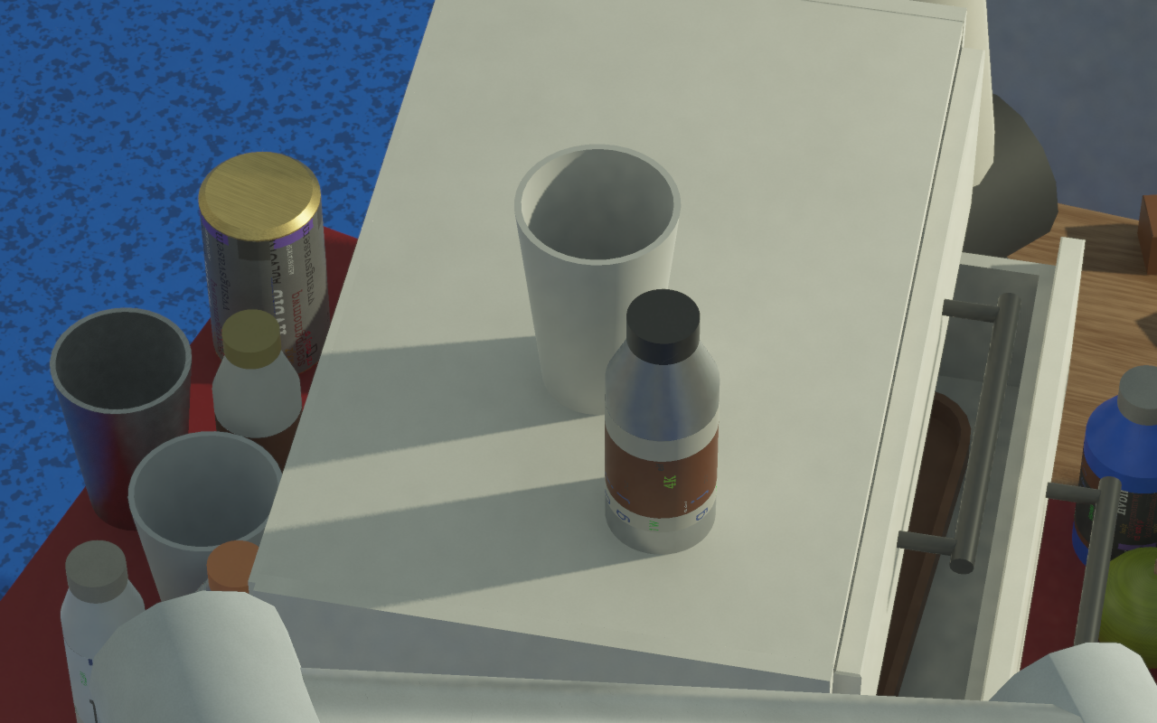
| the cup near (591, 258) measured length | 0.12 m |
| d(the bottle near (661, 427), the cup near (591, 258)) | 0.14 m |
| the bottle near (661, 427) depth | 1.73 m |
